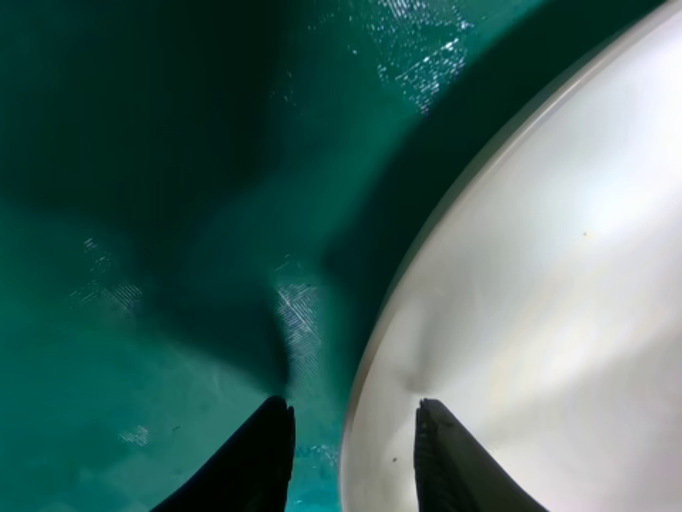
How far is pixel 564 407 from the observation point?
0.350 feet

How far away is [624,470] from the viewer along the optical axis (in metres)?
0.121

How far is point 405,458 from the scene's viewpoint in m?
0.107

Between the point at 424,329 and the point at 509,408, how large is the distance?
0.108 ft

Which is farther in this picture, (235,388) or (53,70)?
(235,388)

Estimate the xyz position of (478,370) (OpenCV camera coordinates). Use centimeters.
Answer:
(2.9, 2.4, 9.7)

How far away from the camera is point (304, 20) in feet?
0.225

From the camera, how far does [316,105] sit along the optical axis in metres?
0.074

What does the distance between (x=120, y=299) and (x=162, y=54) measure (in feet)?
0.143

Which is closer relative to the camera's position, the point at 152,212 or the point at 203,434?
the point at 152,212

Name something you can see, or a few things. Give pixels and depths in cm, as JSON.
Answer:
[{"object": "tray", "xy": [509, 306], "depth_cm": 9.1}]

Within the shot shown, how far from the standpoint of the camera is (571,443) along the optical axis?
0.113m

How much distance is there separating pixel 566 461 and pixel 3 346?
0.423 feet

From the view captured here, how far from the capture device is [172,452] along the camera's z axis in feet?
0.338

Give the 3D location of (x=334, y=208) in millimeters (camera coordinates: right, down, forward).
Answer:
(-1, -8, 83)

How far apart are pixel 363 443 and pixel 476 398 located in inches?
1.06

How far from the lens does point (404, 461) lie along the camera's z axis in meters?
0.107
